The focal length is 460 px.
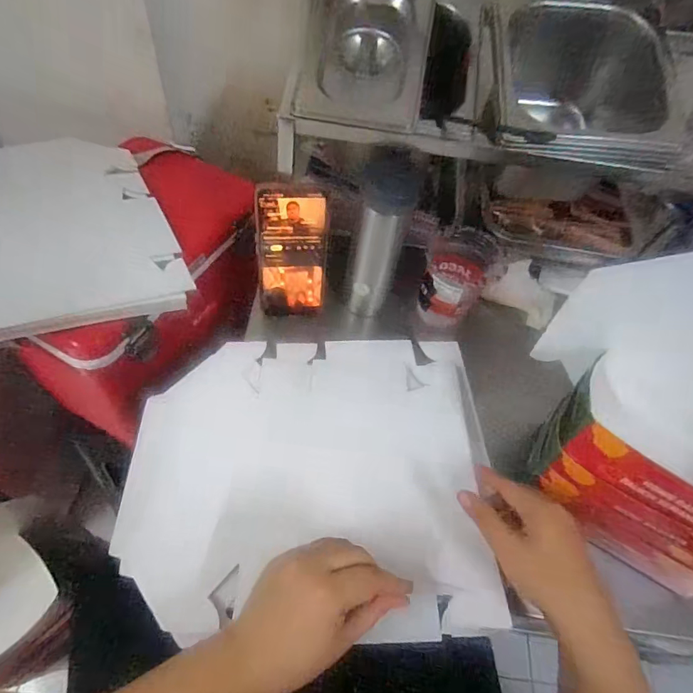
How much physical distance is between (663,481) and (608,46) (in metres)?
0.428

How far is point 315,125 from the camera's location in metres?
0.432

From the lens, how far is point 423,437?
48.5cm

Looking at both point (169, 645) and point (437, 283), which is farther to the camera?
point (437, 283)

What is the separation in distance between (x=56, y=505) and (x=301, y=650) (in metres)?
0.588

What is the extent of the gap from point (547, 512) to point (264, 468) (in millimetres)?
262

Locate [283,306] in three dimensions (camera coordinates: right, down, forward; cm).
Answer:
(-8.0, -4.7, 56.6)

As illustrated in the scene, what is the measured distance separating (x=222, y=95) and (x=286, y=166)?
1.355 feet

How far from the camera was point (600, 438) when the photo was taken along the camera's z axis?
37.5 cm

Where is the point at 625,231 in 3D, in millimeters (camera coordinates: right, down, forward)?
(334, -136, 591)

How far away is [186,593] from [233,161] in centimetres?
72.1

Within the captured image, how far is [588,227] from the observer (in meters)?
0.602

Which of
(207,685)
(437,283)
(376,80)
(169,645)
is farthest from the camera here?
(437,283)

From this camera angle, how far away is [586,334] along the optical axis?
46.4cm

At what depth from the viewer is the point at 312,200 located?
483mm

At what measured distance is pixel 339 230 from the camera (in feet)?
1.659

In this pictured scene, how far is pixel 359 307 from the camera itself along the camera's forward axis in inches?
23.44

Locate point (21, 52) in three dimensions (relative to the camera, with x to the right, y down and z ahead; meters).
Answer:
(-0.454, -0.406, 0.639)

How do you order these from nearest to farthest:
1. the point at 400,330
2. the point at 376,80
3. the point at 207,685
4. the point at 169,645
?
the point at 207,685 → the point at 169,645 → the point at 376,80 → the point at 400,330

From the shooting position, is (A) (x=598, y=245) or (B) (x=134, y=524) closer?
(B) (x=134, y=524)

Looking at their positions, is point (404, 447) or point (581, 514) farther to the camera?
point (404, 447)

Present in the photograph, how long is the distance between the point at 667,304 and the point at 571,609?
268mm

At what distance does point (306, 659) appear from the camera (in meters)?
0.290
